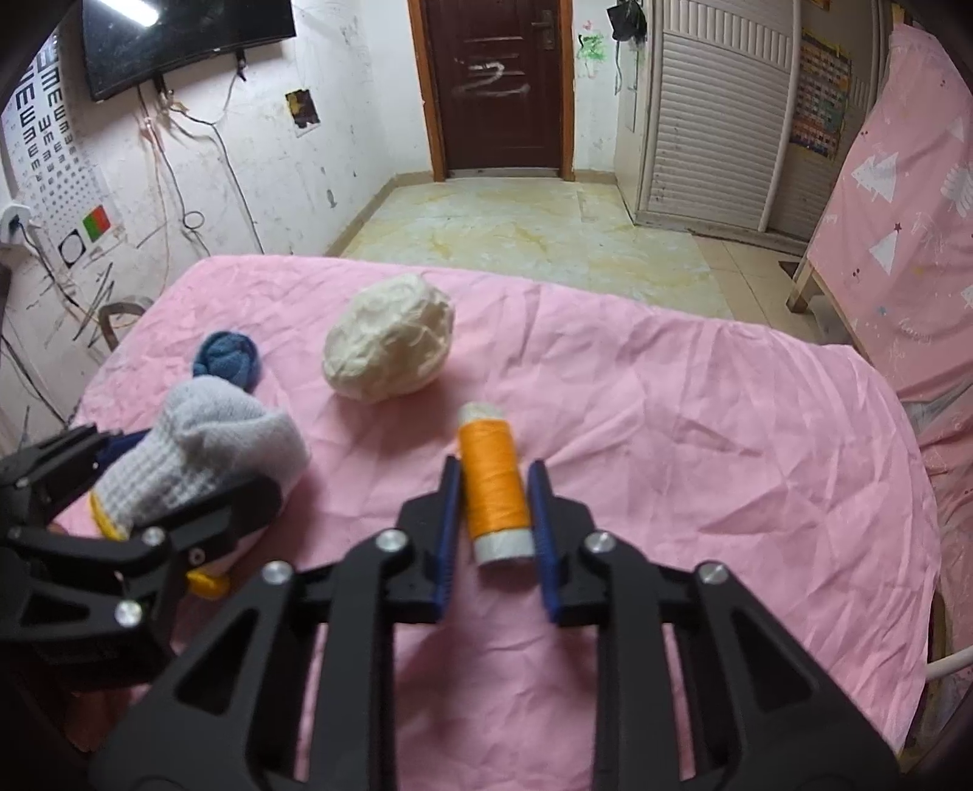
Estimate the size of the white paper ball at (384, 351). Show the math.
Actual span ≈ 5.2 cm
Edges: (352, 398), (431, 285)
Apparent span = √((431 - 352)² + (398 - 285)²) = 138 px
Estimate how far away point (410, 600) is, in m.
0.065
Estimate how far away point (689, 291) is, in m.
1.342
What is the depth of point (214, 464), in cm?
9.1
